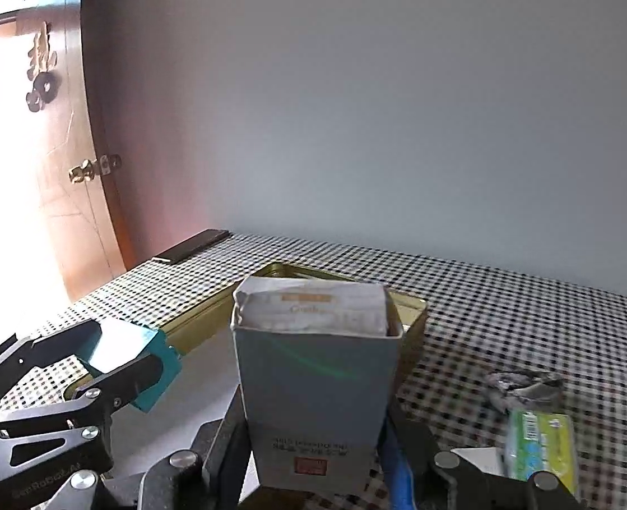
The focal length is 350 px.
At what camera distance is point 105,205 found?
0.82m

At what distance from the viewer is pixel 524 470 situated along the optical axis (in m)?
0.15

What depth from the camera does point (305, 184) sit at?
61.3 cm

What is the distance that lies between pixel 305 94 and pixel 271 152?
13.2 centimetres

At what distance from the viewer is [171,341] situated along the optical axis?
309mm

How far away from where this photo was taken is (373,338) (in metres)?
0.07

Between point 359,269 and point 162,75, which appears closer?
point 359,269

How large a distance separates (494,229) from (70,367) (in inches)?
23.60

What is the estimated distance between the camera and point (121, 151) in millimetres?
892

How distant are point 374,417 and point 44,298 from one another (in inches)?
74.57

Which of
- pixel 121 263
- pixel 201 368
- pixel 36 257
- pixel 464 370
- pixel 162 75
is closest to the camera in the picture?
pixel 464 370

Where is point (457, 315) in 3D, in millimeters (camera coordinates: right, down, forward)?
(162, 64, 357)

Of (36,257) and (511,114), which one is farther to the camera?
(36,257)

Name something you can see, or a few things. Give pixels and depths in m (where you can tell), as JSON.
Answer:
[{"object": "tray", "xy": [412, 311]}, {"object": "tall open-topped carton", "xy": [316, 395], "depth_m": 0.081}, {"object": "brick", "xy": [170, 370], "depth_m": 0.177}, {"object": "green packet", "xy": [540, 443], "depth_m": 0.163}]

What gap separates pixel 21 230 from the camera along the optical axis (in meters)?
1.20

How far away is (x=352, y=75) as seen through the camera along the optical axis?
0.49 meters

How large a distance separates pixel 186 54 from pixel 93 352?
71.2 centimetres

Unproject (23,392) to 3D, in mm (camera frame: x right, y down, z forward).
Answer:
(-354, 150, 281)
